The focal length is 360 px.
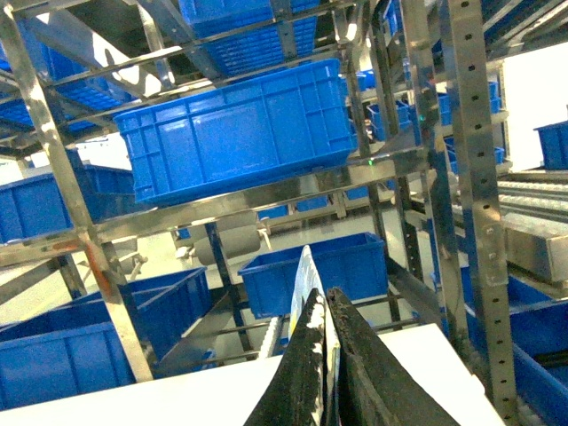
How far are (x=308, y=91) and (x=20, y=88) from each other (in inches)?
19.15

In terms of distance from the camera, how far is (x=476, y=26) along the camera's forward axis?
57.7cm

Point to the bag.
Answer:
(304, 277)

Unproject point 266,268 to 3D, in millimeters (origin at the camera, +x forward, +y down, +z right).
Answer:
(1079, 147, -81)

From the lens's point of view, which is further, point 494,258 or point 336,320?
point 494,258

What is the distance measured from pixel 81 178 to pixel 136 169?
104 mm

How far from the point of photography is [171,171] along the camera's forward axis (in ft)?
2.056

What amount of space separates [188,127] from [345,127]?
271mm

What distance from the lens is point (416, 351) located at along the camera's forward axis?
645mm

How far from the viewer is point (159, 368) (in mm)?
764

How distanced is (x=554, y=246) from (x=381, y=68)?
759mm

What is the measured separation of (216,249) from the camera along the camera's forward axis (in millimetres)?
1335

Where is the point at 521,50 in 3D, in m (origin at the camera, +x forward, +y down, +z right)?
(1.200, -0.570, 0.764)

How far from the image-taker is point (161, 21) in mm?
691

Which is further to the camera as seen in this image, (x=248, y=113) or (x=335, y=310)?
(x=248, y=113)

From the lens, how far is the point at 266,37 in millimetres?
891

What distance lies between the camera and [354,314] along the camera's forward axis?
0.082 metres

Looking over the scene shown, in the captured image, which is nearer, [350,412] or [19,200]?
[350,412]
